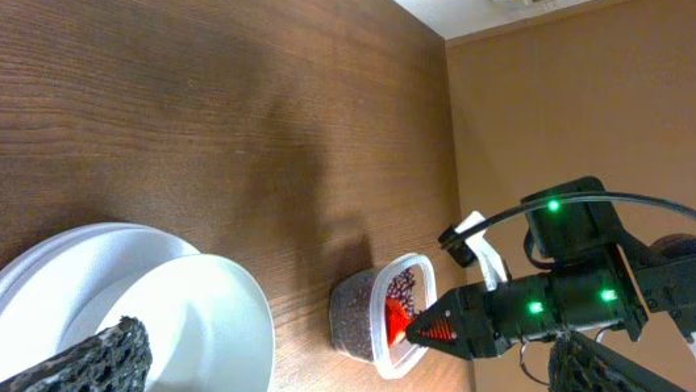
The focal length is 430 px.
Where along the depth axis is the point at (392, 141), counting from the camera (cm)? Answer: The depth is 66.1 centimeters.
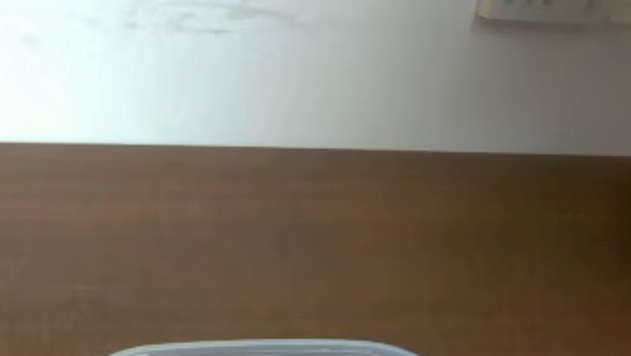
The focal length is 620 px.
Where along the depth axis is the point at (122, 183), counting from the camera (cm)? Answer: The depth is 52.8 centimeters.
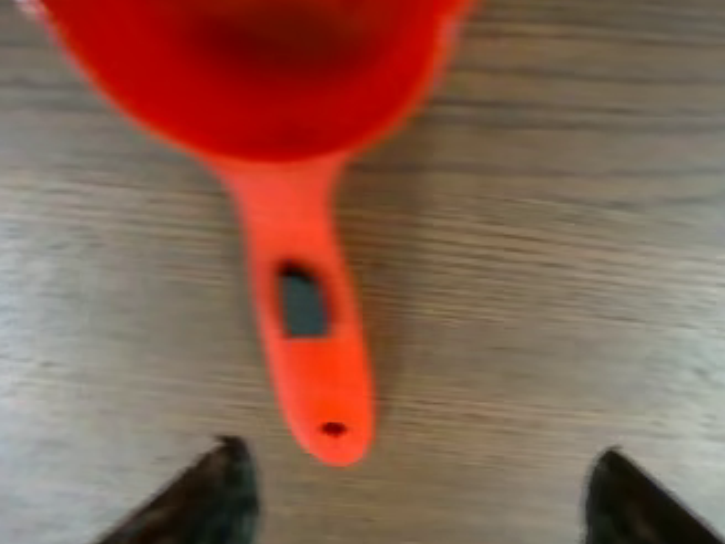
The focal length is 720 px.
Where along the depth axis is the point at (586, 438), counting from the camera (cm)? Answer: The depth is 17.8 centimeters.
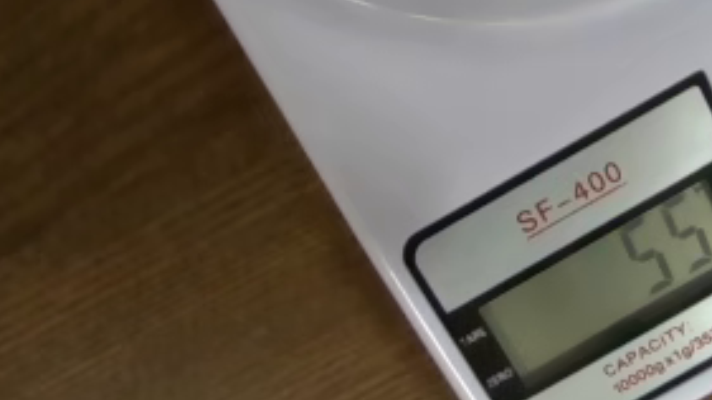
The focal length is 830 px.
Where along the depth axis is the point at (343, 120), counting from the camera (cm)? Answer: The depth is 15.9 centimeters.
